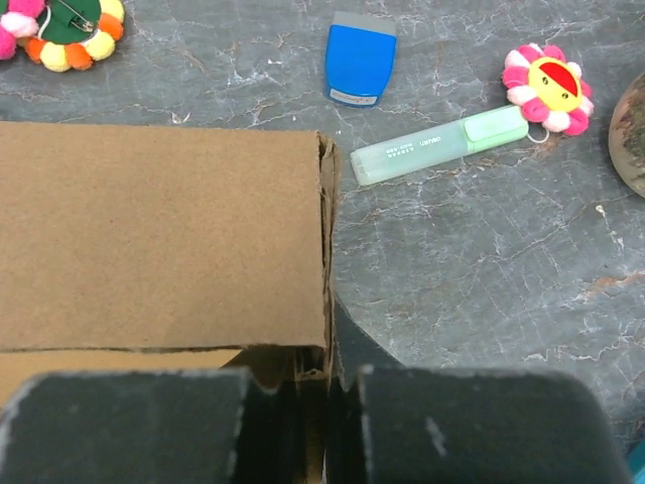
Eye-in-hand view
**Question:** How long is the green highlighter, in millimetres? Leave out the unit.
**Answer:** 113

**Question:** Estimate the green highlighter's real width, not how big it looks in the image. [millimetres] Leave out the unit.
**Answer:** 23

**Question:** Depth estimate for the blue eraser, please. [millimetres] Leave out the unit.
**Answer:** 242

